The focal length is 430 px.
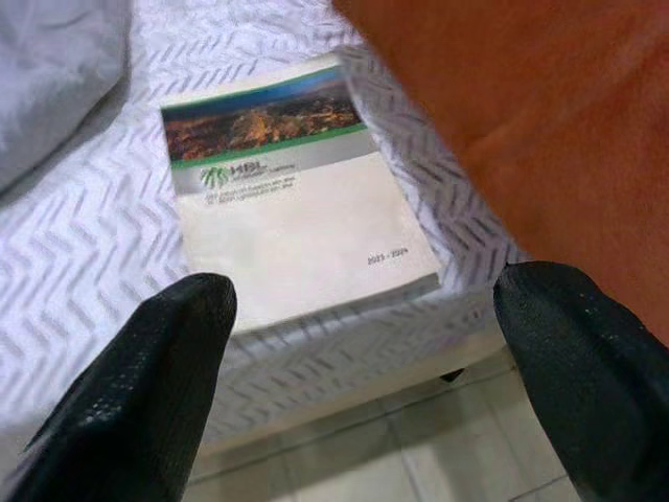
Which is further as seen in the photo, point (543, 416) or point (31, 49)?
point (31, 49)

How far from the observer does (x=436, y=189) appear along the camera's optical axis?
0.410m

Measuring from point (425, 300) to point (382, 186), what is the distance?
115 millimetres

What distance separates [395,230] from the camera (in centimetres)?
38.3

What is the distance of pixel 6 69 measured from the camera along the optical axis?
438mm

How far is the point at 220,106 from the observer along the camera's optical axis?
0.451m

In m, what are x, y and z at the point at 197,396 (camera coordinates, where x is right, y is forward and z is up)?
(-0.026, 0.079, -0.027)

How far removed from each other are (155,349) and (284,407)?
41.8 cm

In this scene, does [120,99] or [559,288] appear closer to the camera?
[559,288]

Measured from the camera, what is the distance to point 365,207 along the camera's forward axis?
393mm

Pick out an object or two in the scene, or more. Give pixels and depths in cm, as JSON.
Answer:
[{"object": "paperback book", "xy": [289, 200], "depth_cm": 39.2}]

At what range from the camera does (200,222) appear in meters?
0.374

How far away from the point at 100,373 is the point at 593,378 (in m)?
0.074

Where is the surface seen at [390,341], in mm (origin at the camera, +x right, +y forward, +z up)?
(50, 414, -87)

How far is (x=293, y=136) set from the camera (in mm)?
433

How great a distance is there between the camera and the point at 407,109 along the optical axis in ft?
1.515

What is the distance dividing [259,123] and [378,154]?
0.417ft

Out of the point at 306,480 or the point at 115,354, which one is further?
the point at 306,480
